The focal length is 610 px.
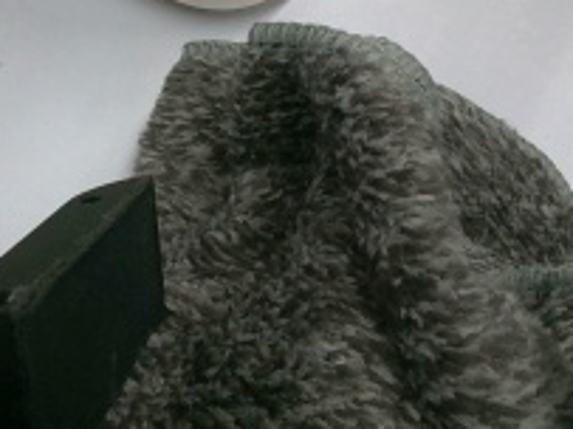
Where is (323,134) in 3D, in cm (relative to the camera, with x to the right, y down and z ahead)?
(0.7, -1.6, 12.1)

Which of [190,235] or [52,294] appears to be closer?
[52,294]

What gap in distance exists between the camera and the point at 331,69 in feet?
0.38

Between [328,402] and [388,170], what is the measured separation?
0.129 ft

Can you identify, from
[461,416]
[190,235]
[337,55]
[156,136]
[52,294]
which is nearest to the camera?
[52,294]

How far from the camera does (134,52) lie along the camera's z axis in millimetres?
201

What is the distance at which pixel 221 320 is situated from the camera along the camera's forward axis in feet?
0.39

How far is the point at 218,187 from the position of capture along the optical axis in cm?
15.5

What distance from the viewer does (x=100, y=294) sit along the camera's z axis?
0.243 ft

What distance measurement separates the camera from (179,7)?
21.1cm

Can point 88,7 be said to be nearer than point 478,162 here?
No

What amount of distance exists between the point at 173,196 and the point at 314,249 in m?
0.05

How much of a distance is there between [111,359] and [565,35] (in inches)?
7.89

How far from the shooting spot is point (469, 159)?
15.3 centimetres

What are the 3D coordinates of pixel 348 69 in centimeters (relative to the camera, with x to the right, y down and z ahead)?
(1.2, -2.7, 11.2)

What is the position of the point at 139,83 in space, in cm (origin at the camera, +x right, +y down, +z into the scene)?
(-4.6, -4.1, 19.6)

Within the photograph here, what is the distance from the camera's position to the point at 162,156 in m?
0.17

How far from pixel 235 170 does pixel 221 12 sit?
86 millimetres

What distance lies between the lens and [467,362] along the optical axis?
9.3 cm

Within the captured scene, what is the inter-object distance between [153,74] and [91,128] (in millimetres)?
26

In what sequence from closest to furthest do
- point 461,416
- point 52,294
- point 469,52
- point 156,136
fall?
1. point 52,294
2. point 461,416
3. point 156,136
4. point 469,52

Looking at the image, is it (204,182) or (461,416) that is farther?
(204,182)
